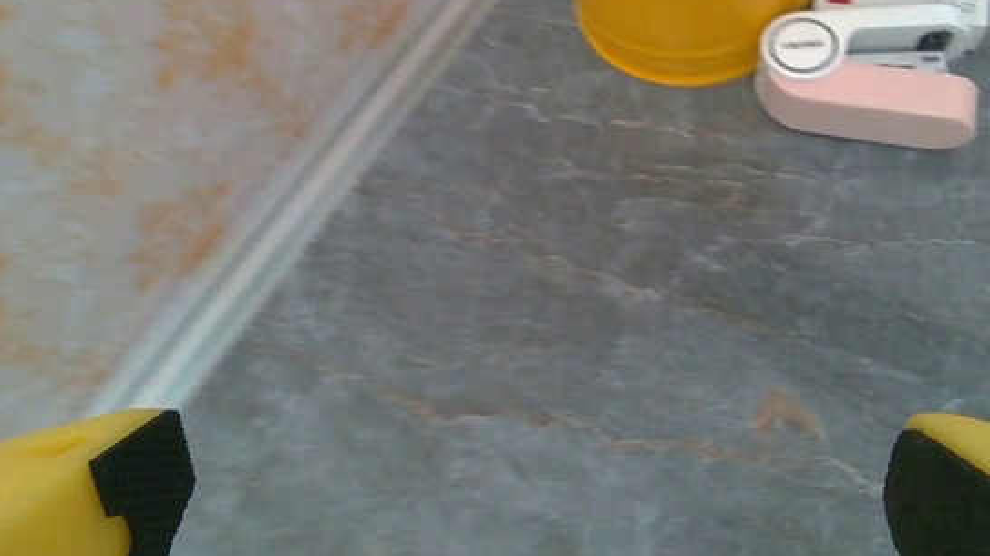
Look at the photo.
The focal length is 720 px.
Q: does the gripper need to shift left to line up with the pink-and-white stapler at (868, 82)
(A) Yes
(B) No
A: (B)
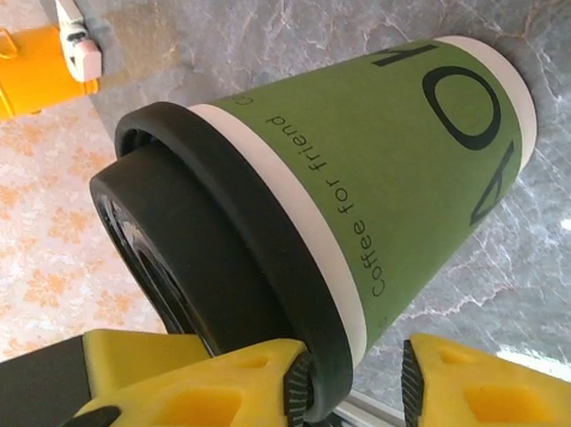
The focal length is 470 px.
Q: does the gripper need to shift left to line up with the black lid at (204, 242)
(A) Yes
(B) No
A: (A)
